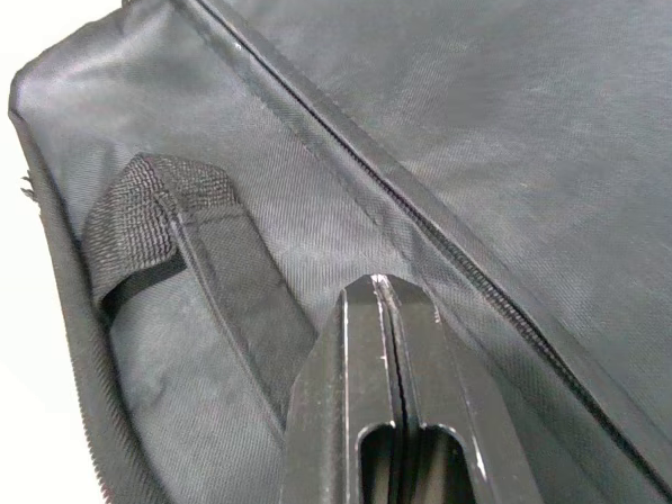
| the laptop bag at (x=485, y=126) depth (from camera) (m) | 0.12 |
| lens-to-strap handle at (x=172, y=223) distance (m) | 0.12 |
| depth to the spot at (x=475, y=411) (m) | 0.06 |
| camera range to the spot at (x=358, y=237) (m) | 0.12 |
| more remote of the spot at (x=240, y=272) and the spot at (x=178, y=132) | spot at (x=178, y=132) |
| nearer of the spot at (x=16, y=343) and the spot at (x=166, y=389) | spot at (x=166, y=389) |
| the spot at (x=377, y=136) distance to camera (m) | 0.13 |
